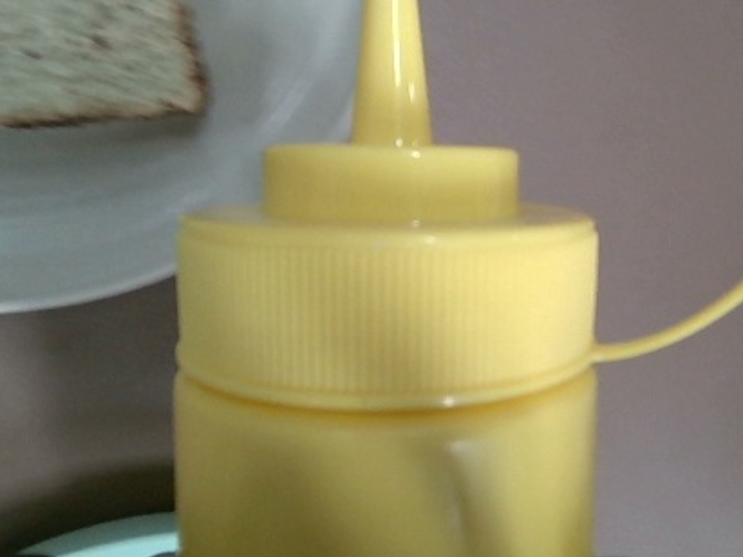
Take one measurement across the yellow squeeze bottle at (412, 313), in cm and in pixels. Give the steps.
Real size ≈ 5.0 cm
Edges: (180, 311), (591, 316)
Size in the image = √((591 - 180)² + (316 - 311)²) = 411 px
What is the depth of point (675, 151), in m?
0.279
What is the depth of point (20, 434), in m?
0.225
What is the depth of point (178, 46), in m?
0.173
